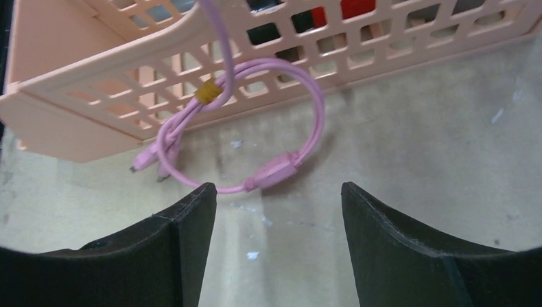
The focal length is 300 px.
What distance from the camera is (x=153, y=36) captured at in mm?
120

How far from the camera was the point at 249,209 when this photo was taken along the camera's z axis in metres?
0.18

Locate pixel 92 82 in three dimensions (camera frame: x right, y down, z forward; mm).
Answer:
(-85, -34, 144)

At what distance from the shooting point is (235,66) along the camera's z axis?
0.14m

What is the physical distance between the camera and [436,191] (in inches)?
6.08

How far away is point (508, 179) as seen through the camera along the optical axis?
0.476ft

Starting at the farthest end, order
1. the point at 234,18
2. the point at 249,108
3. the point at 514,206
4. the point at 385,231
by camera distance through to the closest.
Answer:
the point at 249,108
the point at 514,206
the point at 234,18
the point at 385,231

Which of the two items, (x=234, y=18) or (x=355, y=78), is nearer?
(x=234, y=18)

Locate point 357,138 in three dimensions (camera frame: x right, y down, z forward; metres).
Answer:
(0.051, -0.009, 0.175)

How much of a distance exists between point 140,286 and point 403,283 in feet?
0.21

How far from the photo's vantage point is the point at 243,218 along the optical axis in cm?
18.5

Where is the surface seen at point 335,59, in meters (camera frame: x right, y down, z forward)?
(0.033, -0.049, 0.154)

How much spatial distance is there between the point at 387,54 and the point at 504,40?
65mm

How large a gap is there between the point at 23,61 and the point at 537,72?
26.6 centimetres

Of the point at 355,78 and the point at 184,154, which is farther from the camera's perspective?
the point at 184,154

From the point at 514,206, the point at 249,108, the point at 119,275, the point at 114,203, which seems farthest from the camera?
the point at 114,203

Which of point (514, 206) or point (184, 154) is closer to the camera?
point (514, 206)

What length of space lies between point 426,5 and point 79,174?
25.6 cm

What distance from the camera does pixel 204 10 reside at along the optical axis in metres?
0.11

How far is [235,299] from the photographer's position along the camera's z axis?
174 millimetres

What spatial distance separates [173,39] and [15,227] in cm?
23.1

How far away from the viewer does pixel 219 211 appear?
0.629 ft

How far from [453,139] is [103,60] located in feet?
0.58
